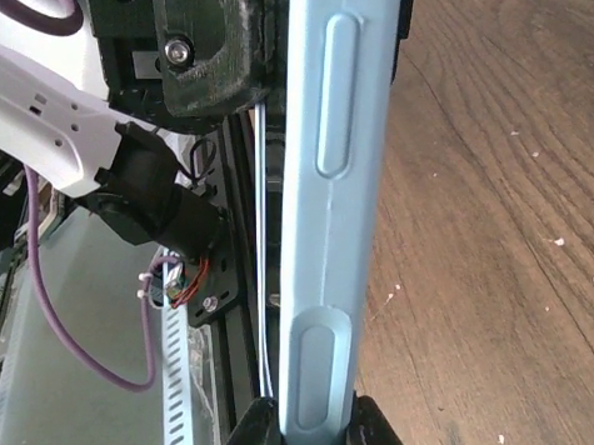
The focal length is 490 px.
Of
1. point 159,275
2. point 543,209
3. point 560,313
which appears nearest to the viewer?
point 560,313

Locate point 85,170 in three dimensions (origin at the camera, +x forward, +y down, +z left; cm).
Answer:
(39.1, -4.1, 16.8)

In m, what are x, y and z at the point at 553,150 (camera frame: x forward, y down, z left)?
(0.320, -0.047, -0.169)

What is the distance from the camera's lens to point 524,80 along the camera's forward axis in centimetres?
36.1

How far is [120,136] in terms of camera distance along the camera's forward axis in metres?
0.42

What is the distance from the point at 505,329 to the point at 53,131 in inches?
13.72

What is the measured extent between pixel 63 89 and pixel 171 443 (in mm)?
308

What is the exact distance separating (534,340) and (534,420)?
0.145 feet

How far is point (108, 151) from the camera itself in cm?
40.4

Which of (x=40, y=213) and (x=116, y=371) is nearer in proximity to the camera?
(x=116, y=371)

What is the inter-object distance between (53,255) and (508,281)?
0.74 m

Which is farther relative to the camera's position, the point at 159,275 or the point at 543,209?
the point at 159,275

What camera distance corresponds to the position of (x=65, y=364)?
2.008ft

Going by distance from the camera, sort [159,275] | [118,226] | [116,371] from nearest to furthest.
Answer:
[118,226]
[116,371]
[159,275]

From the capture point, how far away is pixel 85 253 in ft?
2.38

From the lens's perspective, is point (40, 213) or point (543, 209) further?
point (40, 213)

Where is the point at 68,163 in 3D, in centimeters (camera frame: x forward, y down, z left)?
(38.9, -4.7, 18.0)

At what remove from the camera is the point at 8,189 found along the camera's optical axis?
1255mm

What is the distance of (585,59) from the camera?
1.103 feet

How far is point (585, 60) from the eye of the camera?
33.6cm

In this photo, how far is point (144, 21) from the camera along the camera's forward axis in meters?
0.15

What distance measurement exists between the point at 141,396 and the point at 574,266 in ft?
1.32

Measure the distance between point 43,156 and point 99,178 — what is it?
4.3 centimetres
